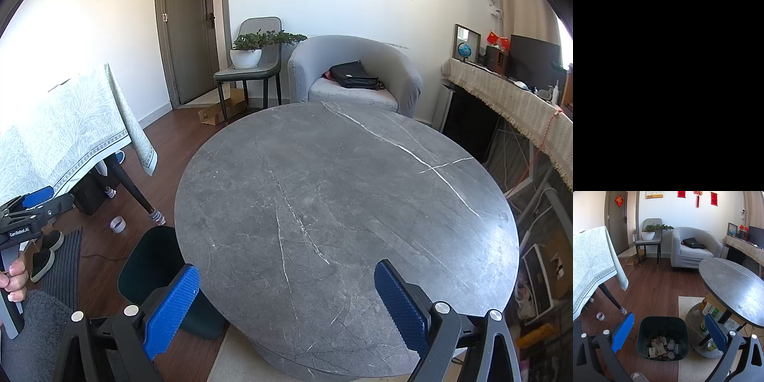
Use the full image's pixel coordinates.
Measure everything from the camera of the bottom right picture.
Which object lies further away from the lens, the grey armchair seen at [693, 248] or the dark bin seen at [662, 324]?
the grey armchair
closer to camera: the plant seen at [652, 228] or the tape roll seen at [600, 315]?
the tape roll
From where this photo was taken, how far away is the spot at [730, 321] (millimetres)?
554 mm
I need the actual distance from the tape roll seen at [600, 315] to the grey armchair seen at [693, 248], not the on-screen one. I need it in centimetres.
144.8 cm
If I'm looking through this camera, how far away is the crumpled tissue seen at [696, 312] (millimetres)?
634 mm
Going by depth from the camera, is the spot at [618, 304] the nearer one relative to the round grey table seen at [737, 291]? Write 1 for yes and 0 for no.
0
